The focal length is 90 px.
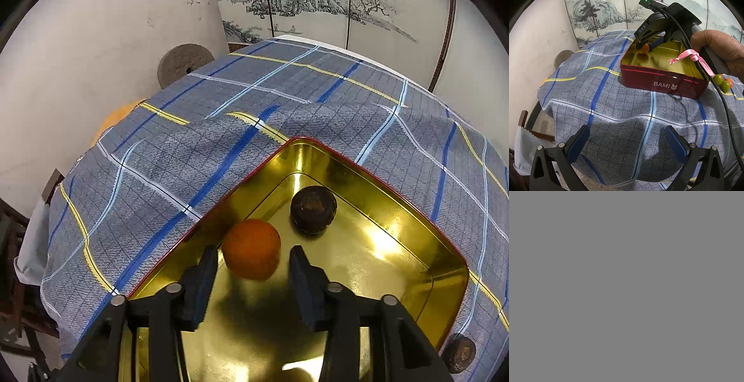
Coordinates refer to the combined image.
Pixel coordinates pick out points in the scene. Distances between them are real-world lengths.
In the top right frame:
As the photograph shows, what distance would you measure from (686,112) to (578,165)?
0.651ft

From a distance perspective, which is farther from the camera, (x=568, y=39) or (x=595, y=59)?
(x=568, y=39)

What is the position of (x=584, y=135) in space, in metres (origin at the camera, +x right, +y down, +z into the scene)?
(-0.047, 0.041, 0.088)

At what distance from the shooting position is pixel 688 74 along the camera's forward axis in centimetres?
19.2

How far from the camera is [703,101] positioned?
13.5 centimetres

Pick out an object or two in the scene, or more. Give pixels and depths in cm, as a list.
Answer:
- checked blue-grey cloth (611,103): 15.7 cm
- tin (663,82): 14.4 cm

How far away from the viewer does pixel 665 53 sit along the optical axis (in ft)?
0.86

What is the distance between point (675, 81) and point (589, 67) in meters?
0.23

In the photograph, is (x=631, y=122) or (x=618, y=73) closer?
(x=631, y=122)

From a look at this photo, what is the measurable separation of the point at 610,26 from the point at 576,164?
1.42 metres

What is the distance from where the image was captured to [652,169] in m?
0.09

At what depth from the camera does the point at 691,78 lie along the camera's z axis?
117 millimetres

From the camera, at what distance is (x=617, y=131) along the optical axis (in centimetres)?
10.8

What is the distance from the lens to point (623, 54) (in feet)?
0.84

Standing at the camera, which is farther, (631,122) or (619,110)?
(619,110)

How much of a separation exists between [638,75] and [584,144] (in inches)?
5.08

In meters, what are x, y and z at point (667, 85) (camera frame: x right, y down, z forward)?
(0.071, -0.025, 0.146)

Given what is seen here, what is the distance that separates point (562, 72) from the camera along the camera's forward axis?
23.3 centimetres
